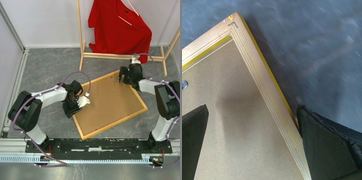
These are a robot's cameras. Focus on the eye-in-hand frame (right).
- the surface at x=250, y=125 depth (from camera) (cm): 16.1
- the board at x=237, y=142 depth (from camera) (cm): 16.4
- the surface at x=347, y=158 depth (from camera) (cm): 7.4
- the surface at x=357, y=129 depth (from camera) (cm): 15.7
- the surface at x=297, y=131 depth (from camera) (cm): 14.6
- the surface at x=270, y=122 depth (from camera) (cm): 15.7
